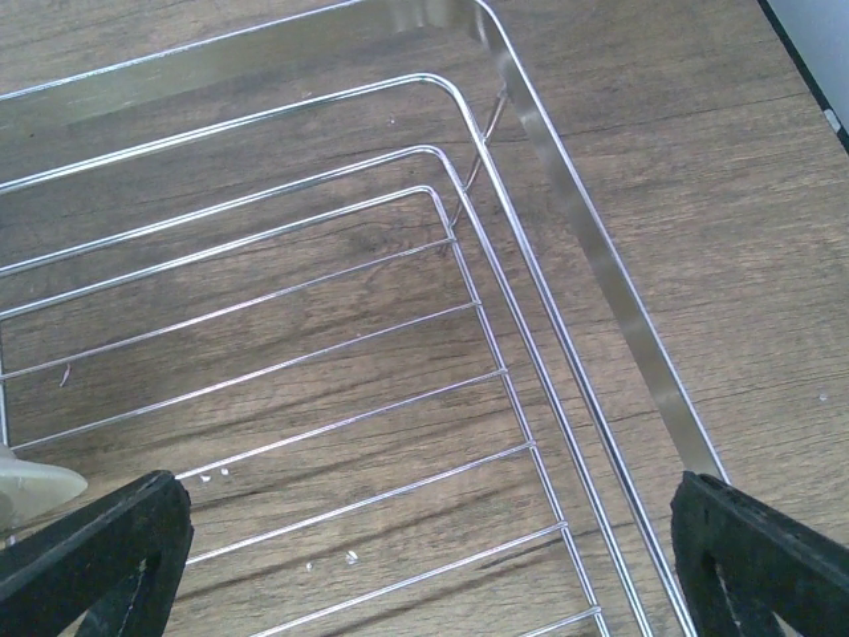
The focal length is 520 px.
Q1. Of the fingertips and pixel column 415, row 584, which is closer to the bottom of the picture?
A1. pixel column 415, row 584

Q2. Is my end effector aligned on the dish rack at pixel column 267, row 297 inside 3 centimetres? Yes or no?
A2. no

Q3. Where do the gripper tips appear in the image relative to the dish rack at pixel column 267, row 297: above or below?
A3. below

